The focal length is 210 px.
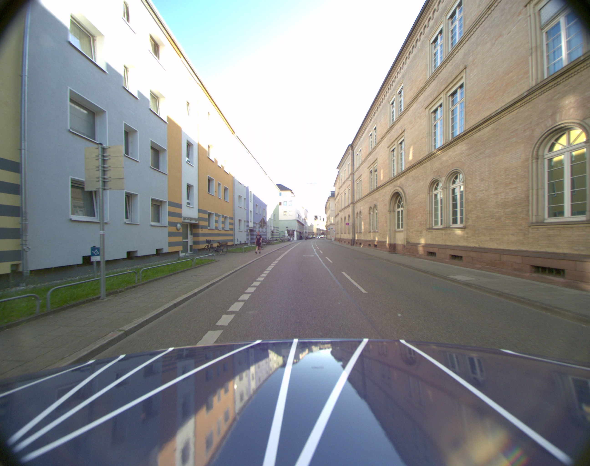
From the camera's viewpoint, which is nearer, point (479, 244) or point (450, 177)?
point (479, 244)

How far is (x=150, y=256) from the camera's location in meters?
9.81

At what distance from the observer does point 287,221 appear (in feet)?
210

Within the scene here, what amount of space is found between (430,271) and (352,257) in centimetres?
670

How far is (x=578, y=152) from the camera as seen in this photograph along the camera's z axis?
5529 mm

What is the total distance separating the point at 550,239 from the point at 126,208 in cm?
1509

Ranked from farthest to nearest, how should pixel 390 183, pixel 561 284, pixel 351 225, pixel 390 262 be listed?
pixel 351 225 → pixel 390 183 → pixel 390 262 → pixel 561 284

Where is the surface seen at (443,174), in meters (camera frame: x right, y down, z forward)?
(7.46, -3.07, 10.48)

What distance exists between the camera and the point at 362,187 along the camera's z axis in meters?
24.9

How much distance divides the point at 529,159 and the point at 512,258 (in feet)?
10.4

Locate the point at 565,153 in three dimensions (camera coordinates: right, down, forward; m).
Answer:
(7.55, -2.29, 5.79)

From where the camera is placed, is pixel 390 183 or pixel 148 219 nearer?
pixel 148 219

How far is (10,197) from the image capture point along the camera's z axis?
5125 mm

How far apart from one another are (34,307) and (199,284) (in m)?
3.39

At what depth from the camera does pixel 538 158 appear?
6307 mm

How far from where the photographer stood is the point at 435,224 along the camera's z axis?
38.0 ft

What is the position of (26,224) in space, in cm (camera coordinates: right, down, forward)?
(-711, -27, 547)

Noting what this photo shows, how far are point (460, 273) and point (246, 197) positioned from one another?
73.0ft

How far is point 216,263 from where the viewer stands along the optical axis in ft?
37.3

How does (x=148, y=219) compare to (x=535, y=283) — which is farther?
(x=148, y=219)

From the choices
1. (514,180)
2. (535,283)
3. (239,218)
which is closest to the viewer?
(535,283)

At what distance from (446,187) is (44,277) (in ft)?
51.6

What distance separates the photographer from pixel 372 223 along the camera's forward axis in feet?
73.4
